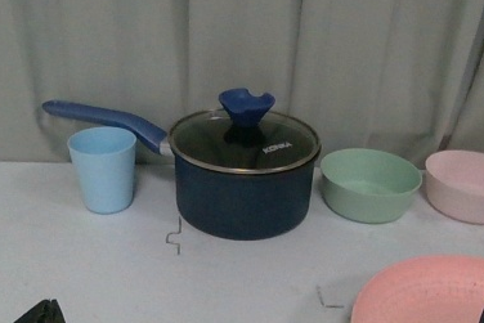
The width of the green bowl is 11 cm.
